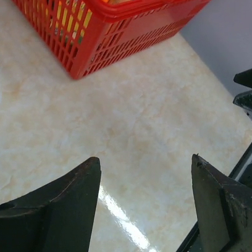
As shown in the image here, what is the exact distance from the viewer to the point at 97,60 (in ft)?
1.63

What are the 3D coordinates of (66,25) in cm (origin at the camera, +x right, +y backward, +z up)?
(-10.4, -43.3, 17.6)

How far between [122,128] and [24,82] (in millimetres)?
218

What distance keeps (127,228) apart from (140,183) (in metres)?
0.09

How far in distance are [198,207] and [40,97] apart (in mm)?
440

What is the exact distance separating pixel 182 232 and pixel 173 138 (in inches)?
8.48

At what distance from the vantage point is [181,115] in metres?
0.63

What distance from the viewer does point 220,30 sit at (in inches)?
28.93

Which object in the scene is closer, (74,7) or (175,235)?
(74,7)

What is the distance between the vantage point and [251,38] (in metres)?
0.68

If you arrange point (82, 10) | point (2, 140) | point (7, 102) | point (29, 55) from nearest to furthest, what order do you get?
1. point (82, 10)
2. point (2, 140)
3. point (7, 102)
4. point (29, 55)

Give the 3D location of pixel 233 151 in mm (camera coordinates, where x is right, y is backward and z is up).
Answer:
(304, -658, -72)

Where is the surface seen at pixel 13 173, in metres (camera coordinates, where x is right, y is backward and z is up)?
(-0.190, -0.422, -0.082)

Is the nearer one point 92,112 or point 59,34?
point 59,34

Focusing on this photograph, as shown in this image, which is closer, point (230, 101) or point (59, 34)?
point (59, 34)

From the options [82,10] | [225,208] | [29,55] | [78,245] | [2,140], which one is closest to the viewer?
[225,208]

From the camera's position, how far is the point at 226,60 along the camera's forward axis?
2.523ft

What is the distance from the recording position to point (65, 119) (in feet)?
1.64

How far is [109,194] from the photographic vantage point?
0.47m

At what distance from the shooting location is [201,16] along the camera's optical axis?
75.5 cm

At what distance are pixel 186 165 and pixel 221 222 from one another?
505 millimetres

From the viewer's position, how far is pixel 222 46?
2.476 feet

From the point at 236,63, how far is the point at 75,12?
0.57 m
